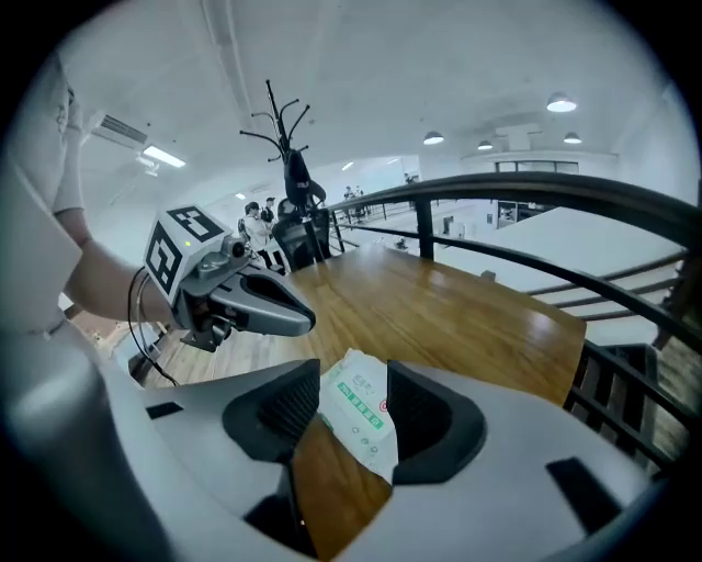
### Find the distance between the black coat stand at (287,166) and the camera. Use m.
The depth is 0.672m.

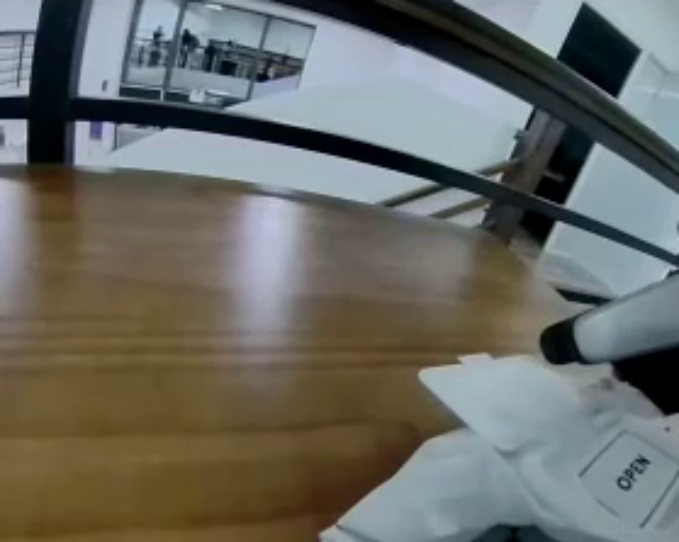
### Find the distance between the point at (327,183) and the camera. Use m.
The depth is 2.058m.

